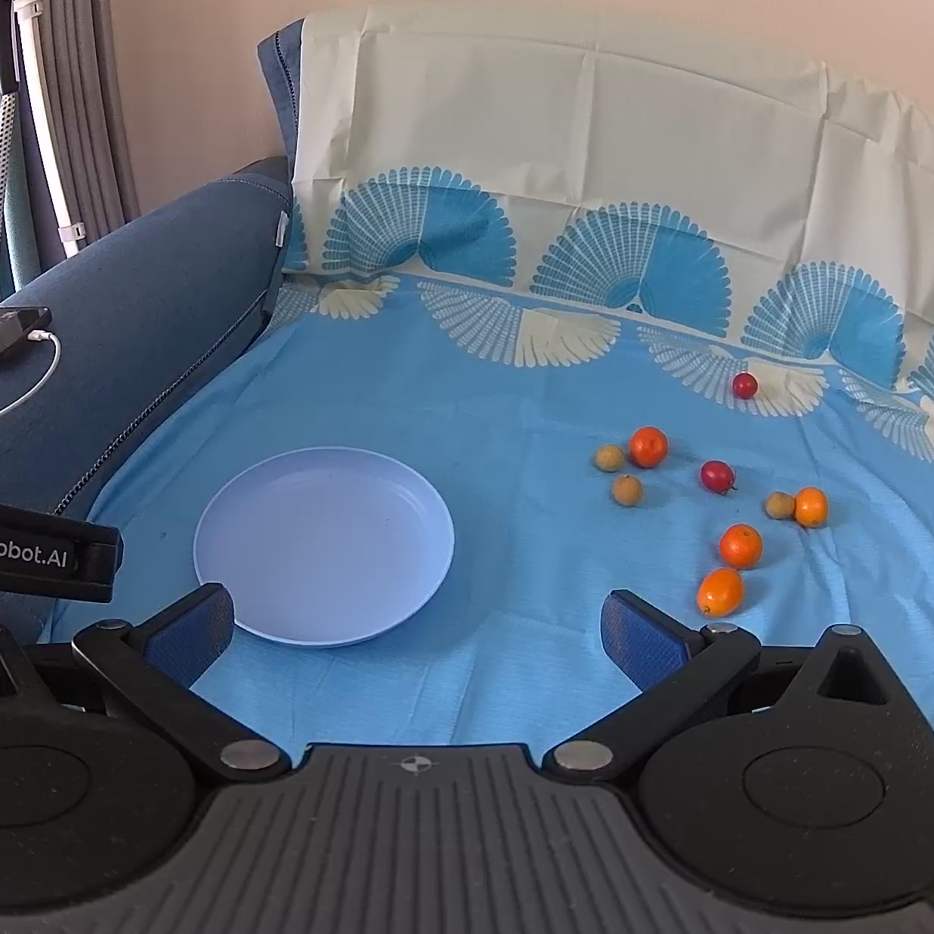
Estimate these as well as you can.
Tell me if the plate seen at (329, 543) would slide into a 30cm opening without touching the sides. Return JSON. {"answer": true}
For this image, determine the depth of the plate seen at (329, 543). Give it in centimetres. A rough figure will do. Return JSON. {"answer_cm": 43}
